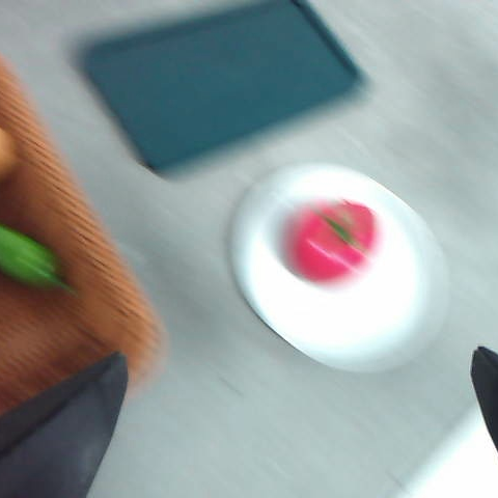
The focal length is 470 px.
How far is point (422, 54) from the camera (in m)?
0.591
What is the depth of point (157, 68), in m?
0.457
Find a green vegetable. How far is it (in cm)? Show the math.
Location: (8, 252)
Endpoints: (4, 273), (23, 234)
Size in the image = sqrt((23 - 4)^2 + (273 - 234)^2) = 43 px
True size: about 2.9 cm
Distance from the camera = focal length * true size / size in the image = 470 * 2.9 / 43 = 31.7 cm
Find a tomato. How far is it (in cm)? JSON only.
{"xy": [332, 242], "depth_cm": 38.2}
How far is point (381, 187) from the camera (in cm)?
46.4
